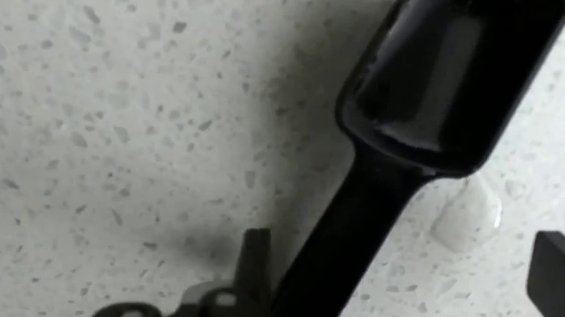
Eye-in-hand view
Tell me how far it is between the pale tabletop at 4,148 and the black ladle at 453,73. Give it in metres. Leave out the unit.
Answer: 0.120
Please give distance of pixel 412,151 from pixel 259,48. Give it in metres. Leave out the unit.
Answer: 0.050
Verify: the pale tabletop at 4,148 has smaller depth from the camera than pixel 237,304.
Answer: No.
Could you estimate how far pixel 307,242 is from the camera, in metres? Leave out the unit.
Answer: 0.156
